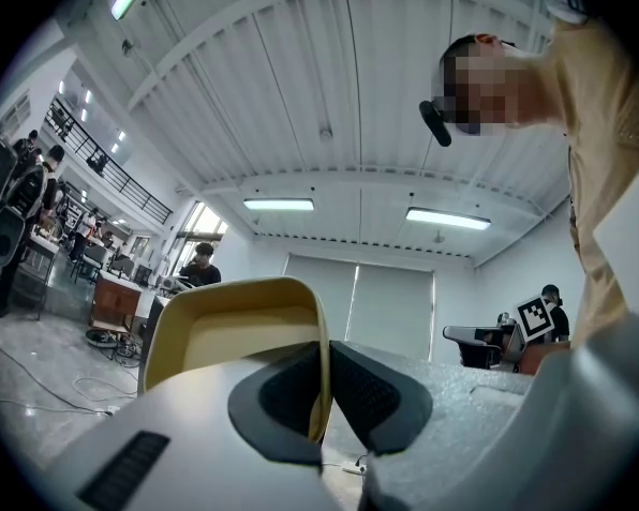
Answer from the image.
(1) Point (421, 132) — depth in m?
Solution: About 1.24 m from the camera.
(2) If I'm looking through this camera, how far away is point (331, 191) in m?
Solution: That's 2.35 m.
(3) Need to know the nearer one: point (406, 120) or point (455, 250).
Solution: Pretty sure it's point (406, 120).
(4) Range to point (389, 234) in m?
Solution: Somewhere near 3.00 m.
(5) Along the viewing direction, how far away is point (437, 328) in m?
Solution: 2.75 m from the camera.
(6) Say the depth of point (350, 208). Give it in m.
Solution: Around 2.61 m.
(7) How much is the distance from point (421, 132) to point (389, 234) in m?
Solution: Around 1.98 m, point to point.
